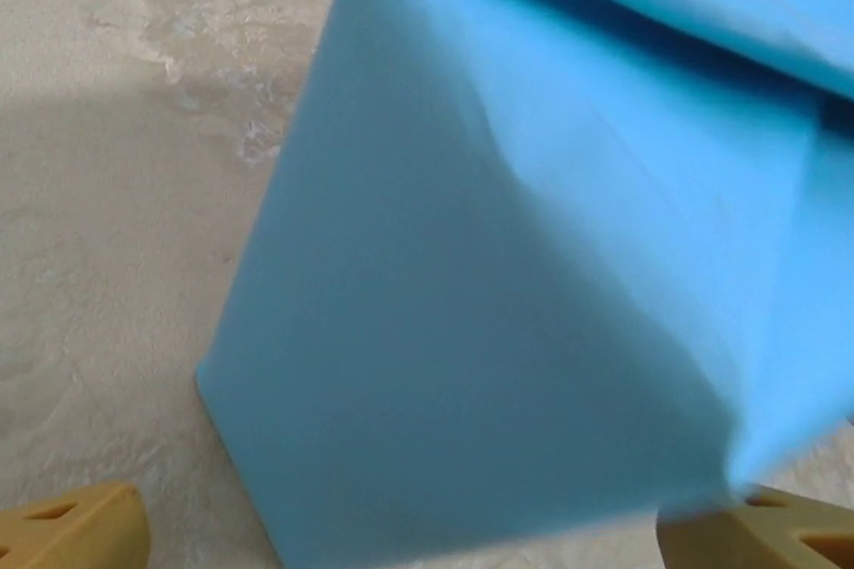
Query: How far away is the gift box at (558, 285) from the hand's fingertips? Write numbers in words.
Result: five centimetres
